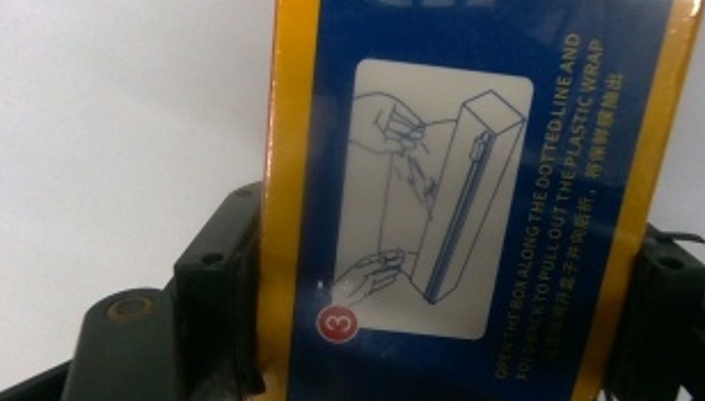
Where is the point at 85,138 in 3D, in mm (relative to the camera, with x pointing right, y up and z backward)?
(-67, 15, -125)

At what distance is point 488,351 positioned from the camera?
0.247 ft

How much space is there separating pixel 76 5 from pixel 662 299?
0.132 metres

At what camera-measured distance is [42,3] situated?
0.117m

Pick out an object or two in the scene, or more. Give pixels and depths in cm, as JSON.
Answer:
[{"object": "box", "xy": [477, 92], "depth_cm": 6.5}]

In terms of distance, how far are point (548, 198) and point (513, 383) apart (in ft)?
0.098

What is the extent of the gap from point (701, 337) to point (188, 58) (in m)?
0.113

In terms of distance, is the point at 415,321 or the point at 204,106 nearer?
the point at 415,321

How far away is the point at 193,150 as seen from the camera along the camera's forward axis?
0.124 metres

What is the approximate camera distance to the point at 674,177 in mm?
115

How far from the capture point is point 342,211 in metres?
0.071

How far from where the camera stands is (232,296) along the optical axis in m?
0.070

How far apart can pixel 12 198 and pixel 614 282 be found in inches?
5.57

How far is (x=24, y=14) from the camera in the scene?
4.66 inches

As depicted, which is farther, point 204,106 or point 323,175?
point 204,106

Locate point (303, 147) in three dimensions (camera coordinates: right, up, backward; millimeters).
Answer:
(-7, 7, -68)

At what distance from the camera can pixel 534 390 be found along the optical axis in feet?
0.252
